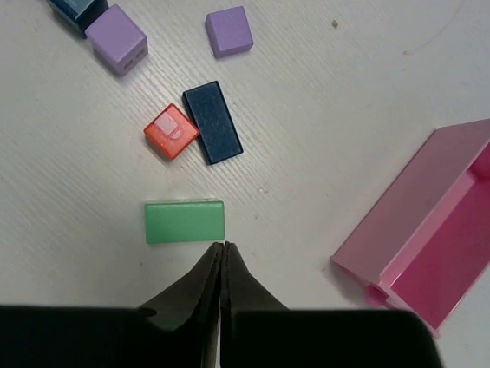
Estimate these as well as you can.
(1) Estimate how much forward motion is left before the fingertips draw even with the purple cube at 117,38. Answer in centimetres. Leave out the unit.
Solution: 15.5
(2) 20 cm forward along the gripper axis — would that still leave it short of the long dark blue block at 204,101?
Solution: no
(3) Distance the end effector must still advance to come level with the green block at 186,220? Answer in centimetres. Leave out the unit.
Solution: 7.5
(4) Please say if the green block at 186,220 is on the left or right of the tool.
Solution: left
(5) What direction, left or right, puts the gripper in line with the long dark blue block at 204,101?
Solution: left
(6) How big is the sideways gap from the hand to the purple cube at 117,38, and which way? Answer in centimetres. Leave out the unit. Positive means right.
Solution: -7.7
